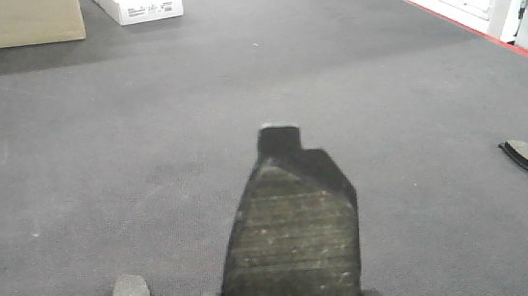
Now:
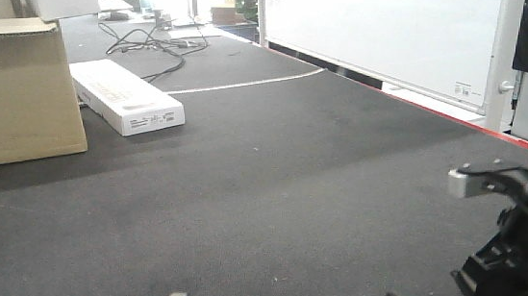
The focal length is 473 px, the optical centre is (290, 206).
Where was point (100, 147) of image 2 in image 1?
[98, 35]
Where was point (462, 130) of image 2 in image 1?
[463, 34]
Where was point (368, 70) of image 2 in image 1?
out of view
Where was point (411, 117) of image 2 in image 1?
[414, 19]
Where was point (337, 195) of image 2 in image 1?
[334, 93]
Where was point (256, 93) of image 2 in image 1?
out of view
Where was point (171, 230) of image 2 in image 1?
[173, 118]
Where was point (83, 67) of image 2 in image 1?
out of view
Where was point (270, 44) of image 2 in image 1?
out of view
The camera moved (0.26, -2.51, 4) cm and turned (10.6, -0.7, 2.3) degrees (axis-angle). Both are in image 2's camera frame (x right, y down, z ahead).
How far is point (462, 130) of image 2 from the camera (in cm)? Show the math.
In image 1: (463, 34)
Lens distortion: small
Without the rotation = (463, 34) rotated by (-10.6, 0.7, -2.3) degrees = (456, 121)
Disparity in y = 121 - 130 = -9 px, too small to triangulate
Estimated depth ≈ 101.5 cm
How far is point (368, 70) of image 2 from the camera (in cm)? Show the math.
In image 1: out of view, so can't triangulate
Estimated depth ≈ 138.1 cm
